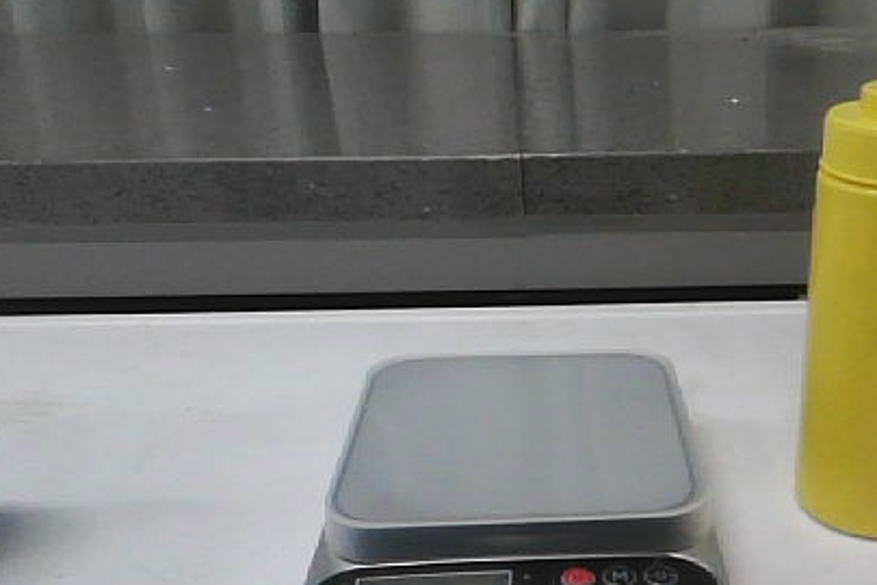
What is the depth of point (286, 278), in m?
0.669
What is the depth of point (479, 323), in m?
0.638
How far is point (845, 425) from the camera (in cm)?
41.2
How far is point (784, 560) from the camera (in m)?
0.411
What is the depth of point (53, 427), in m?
0.517
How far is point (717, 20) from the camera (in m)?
1.224
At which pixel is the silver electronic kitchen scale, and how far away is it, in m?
(516, 551), 0.378 m
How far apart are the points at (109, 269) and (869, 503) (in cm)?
49.8
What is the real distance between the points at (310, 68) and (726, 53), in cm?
48.5
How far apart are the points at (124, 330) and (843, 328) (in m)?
0.443
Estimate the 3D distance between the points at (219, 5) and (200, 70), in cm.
8.3
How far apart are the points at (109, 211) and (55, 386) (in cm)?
13.0
